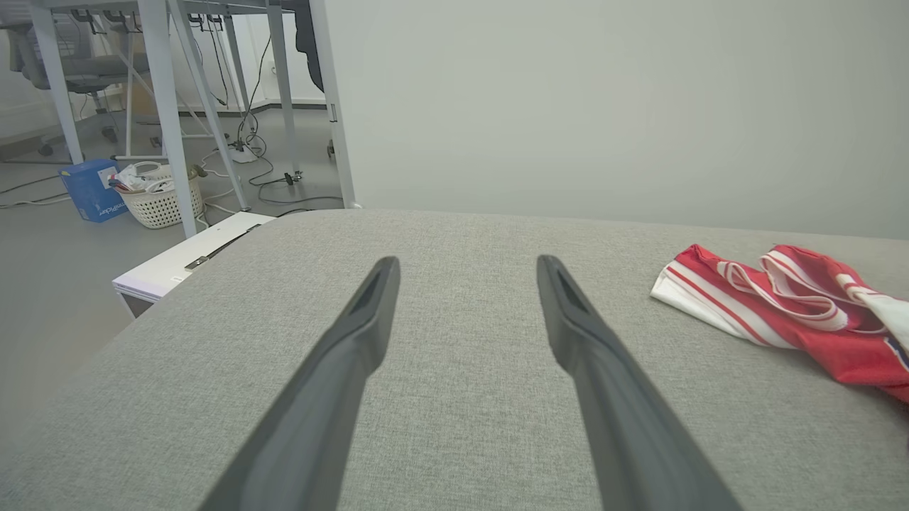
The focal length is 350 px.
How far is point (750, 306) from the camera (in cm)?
26.6
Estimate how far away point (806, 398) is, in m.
0.224
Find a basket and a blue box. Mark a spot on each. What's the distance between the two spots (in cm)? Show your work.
Basket: pixel (154, 205), depth ~ 113.3 cm
Blue box: pixel (91, 189), depth ~ 116.1 cm
Difference in the image plane ~ 27.7 cm
Depth difference = 116.1 - 113.3 = 2.8 cm
Distance = sqrt(difference in the image plane**2 + depth difference**2) = sqrt(27.7**2 + 2.8**2) = 27.8 cm
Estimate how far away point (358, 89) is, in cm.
64.7
